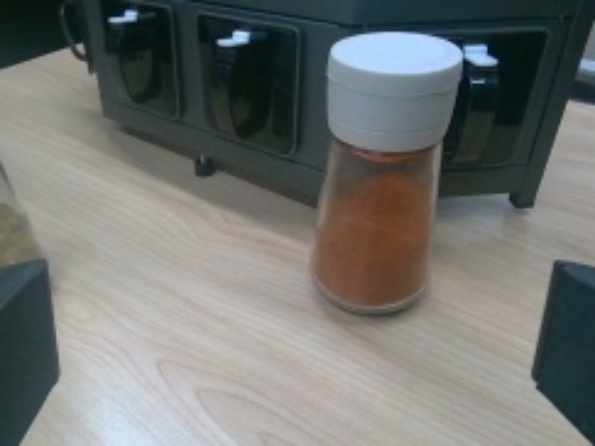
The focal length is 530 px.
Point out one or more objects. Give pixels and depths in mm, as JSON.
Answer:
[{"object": "orange jar", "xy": [378, 172], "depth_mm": 256}]

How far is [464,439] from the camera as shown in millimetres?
239

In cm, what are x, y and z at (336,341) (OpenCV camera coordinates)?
(2.0, 6.4, 28.6)

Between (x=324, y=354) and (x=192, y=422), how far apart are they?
3.04 inches

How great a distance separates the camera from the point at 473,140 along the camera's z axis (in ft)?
1.076

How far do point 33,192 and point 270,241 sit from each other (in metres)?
0.206

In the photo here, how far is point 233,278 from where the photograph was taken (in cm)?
32.9

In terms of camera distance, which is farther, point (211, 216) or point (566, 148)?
point (566, 148)

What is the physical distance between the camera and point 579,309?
93 millimetres

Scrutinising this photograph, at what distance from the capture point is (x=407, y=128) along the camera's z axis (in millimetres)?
240

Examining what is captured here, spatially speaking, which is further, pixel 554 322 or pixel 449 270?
pixel 449 270

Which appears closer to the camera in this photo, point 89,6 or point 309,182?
point 309,182

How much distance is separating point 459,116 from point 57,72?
534 millimetres

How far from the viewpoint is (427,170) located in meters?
0.264

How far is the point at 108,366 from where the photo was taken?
26.8cm

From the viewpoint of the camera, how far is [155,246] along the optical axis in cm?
35.5

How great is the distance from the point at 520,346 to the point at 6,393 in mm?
268

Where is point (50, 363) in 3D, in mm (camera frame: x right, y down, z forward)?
(-42, 24, 87)
